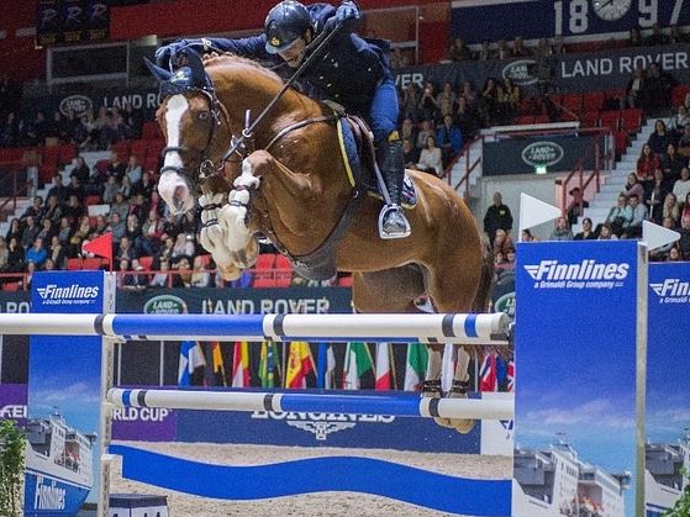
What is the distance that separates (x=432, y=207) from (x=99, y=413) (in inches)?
74.5

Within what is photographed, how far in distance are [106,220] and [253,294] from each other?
3731 millimetres

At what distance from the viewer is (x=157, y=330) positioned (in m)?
4.72

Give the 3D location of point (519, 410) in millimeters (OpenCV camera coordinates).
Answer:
(553, 483, 3991)

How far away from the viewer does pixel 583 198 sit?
14.2 m

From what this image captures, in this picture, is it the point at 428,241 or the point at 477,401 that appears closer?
the point at 477,401

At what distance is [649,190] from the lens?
13.1 metres

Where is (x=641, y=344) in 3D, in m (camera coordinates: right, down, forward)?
(0.90, 0.26, 3.83)

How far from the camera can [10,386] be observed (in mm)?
13451

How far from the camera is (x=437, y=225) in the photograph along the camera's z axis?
6168 mm

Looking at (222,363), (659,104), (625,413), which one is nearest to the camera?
(625,413)

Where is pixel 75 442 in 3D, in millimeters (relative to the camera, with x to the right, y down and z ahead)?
(-1291, 883, 5951)

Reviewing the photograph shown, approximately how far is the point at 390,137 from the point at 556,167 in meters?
9.71

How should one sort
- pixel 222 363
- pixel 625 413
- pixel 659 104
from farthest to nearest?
pixel 659 104 → pixel 222 363 → pixel 625 413

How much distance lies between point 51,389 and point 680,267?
3135mm

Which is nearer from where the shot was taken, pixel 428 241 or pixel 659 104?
pixel 428 241

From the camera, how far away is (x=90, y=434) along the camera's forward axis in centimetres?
591

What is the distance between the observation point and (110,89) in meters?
21.4

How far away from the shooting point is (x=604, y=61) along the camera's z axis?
17.3 metres

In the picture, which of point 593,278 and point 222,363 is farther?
point 222,363

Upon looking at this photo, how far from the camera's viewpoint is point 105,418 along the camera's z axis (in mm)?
5746

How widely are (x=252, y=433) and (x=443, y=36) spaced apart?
973cm

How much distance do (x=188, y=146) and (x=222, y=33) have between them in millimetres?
16214
